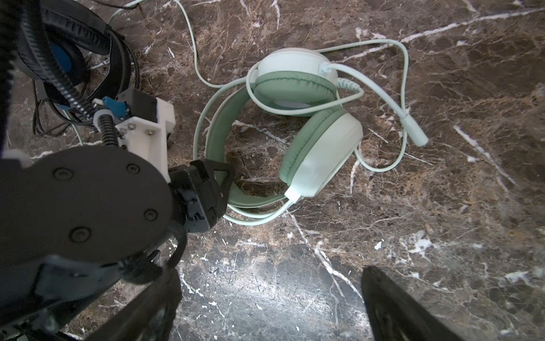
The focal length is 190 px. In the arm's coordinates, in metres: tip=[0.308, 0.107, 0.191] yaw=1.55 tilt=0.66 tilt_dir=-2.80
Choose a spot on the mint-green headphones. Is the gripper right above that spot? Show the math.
Mint-green headphones: pixel (309, 148)
Going straight down, the gripper lands at: (304, 226)
Error right in the picture ≈ 0.016 m
Error up in the picture ≈ 0.079 m
Picture right, in the arm's axes = (cos(yaw), sin(yaw)) = (cos(1.55), sin(1.55)) = (0.021, 1.000)
Picture up, in the arm's axes = (-sin(yaw), cos(yaw)) = (-1.000, 0.021)
Move = error right * picture right + error up * picture up = 0.016 * (0.021, 1.000) + 0.079 * (-1.000, 0.021) = (-0.079, 0.018) m
Target = tip + move = (0.308, 0.107) + (-0.079, 0.018) = (0.229, 0.125) m
Length of the move = sqrt((-0.079)^2 + 0.018^2) = 0.081 m
Lined up (within 0.02 m)? 0.081 >= 0.02, so no
